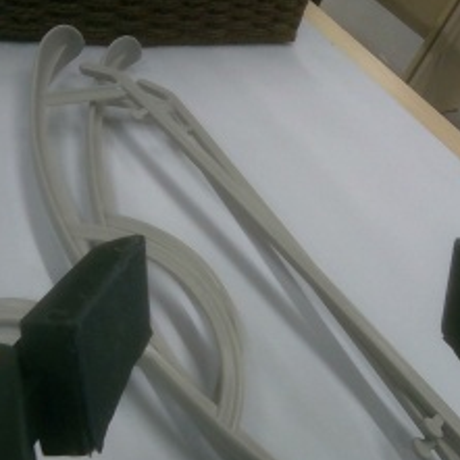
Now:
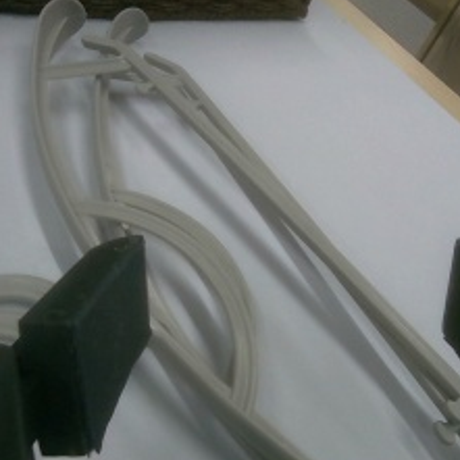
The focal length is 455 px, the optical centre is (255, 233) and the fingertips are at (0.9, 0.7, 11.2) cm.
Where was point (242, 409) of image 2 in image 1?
[228, 427]
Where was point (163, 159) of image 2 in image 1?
[155, 183]
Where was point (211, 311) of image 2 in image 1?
[200, 330]
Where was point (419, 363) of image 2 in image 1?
[398, 381]
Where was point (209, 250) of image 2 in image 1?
[198, 272]
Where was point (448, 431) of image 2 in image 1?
[425, 448]
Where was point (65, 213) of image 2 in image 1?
[61, 236]
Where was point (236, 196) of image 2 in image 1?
[224, 219]
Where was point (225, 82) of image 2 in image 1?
[215, 106]
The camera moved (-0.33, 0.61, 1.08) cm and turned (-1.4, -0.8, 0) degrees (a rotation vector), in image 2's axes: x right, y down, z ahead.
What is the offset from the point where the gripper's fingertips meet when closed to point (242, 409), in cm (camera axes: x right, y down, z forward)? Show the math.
In image 1: (228, 427)
Lens distortion: small
Corrected for the turn = (228, 427) rotated by (1.4, 0.8, 0) degrees = (235, 414)
Shift in x = 235 - 242 = -7 px, too small to triangulate
Depth by eye ≈ 17.7 cm
Right of the camera = (x - centre x) × depth / focal length = (242 - 255) × 17.7 / 455 = -0.5 cm
Down from the camera = (y - centre y) × depth / focal length = (409 - 233) × 17.7 / 455 = 6.8 cm
Offset = (right, down, depth) - fingertips = (-0.5, 6.8, 17.7) - (0.9, 0.7, 11.2) = (-1.4, 6.1, 6.5) cm
Between the fingers? no
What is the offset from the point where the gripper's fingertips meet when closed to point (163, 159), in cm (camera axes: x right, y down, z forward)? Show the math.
In image 1: (155, 183)
Lens distortion: small
Corrected for the turn = (155, 183) rotated by (1.4, 0.8, 0) degrees = (161, 172)
Shift in y = 172 - 159 = 13 px
Pixels from centre = 172 - 233 = -61 px
Depth = (focal length × move down - pixels from centre × move ahead) / shift = (455 × 0.61 - (-61) × 1.08) / 13 = (277.55 - (-65.88)) / 13 = 343.43 / 13 = 26.4 cm
Right of the camera = (x - centre x) × depth / focal length = (163 - 255) × 26.4 / 455 = -5.3 cm
Down from the camera = (y - centre y) × depth / focal length = (159 - 233) × 26.4 / 455 = -4.3 cm
Offset = (right, down, depth) - fingertips = (-5.3, -4.3, 26.4) - (0.9, 0.7, 11.2) = (-6.2, -5.0, 15.2) cm
Between the fingers? no
